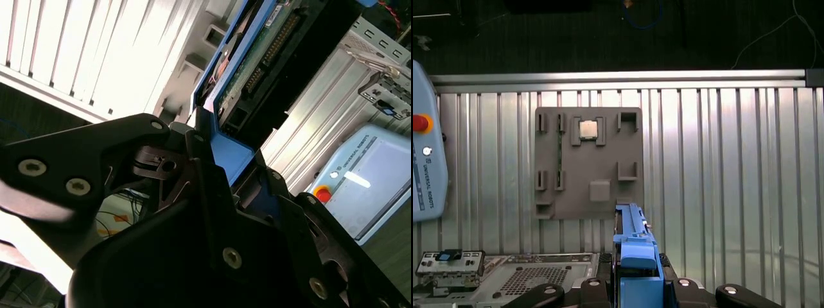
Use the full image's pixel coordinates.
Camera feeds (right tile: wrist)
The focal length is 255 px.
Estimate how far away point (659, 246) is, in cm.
50.0
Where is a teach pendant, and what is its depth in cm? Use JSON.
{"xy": [422, 160], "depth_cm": 45.3}
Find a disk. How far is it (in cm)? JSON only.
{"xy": [633, 240], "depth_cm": 13.8}
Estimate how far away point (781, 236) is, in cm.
50.8
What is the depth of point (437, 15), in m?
1.135
